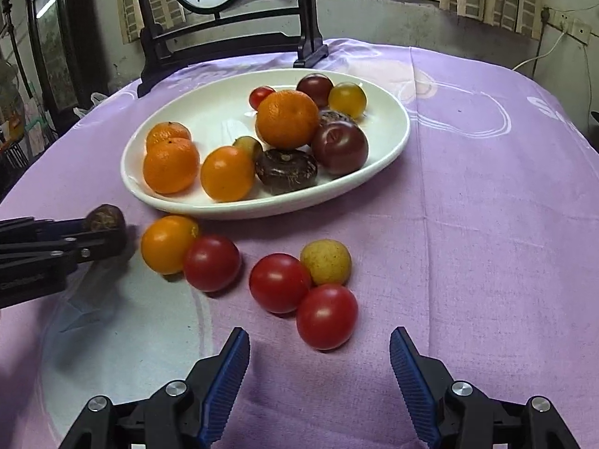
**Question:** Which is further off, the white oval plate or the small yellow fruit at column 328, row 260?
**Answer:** The white oval plate.

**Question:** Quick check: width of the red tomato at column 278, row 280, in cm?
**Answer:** 2.8 cm.

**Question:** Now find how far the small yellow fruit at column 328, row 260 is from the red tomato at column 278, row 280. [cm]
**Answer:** 2.7 cm.

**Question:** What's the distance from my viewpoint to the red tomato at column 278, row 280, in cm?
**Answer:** 13.0 cm.

